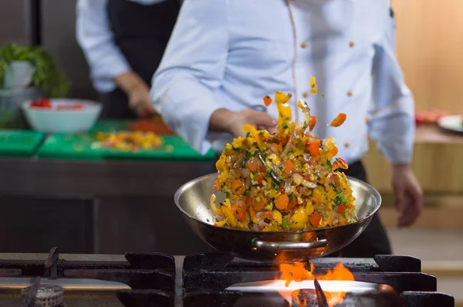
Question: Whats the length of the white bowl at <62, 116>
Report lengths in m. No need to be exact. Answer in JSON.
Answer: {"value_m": 0.2}

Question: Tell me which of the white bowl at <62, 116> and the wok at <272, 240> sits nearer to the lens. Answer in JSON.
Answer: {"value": "wok"}

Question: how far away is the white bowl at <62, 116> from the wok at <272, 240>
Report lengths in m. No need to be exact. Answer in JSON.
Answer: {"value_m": 1.5}

